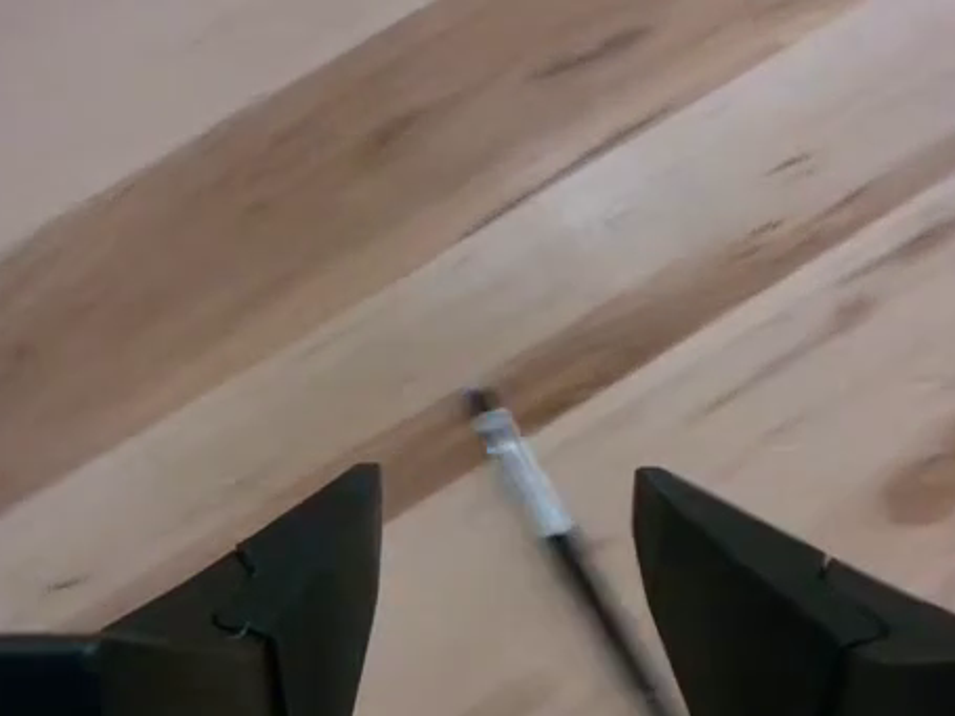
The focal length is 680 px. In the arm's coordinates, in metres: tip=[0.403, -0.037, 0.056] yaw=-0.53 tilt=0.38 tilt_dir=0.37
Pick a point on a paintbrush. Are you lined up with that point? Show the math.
Paintbrush: pixel (508, 450)
Where the gripper would land: (441, 461)
Offset right in the image ≈ 0.016 m
Offset up in the image ≈ 0.001 m
Image right, in the arm's axes = (cos(yaw), sin(yaw)) = (cos(-0.53), sin(-0.53)) = (0.863, -0.506)
Image up, in the arm's axes = (-sin(yaw), cos(yaw)) = (0.506, 0.863)
Move = offset right × image right + offset up × image up = 0.016 × (0.863, -0.506) + 0.001 × (0.506, 0.863) = (0.014, -0.007) m
Target = tip + move = (0.403, -0.037) + (0.014, -0.007) = (0.417, -0.044) m
Length of the move = √(0.014² + (-0.007)²) = 0.016 m
Lined up (within 0.02 m)? 0.016 < 0.02, so yes
